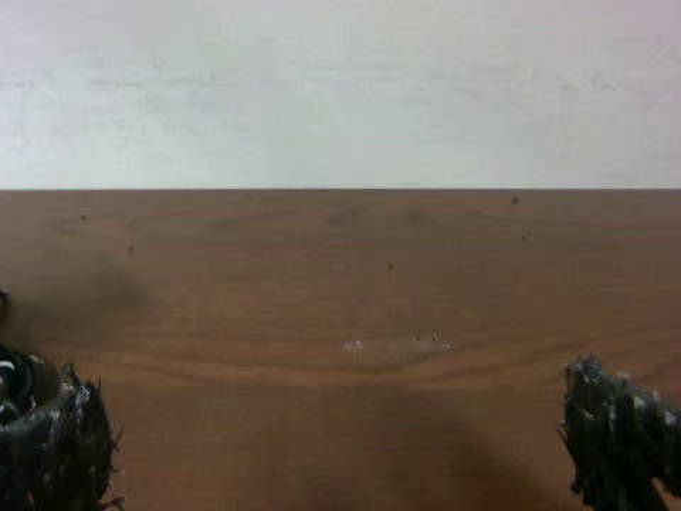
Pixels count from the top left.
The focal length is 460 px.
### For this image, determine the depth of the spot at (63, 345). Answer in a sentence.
Looking through the camera, the spot at (63, 345) is about 14.1in away.

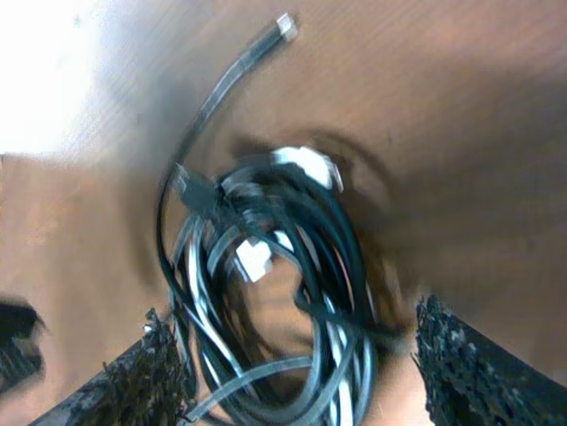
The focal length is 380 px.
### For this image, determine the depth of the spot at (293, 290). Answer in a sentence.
Looking through the camera, the spot at (293, 290) is about 6.8in away.

